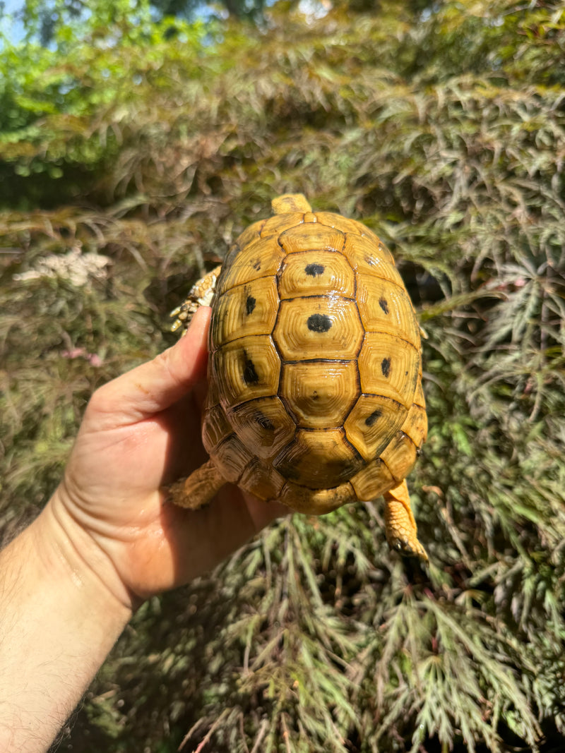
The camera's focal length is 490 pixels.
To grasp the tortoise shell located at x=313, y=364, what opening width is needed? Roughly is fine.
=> 10 centimetres
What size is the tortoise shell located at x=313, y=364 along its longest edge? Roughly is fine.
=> 15 centimetres
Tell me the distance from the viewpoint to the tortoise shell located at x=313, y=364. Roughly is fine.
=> 22 centimetres
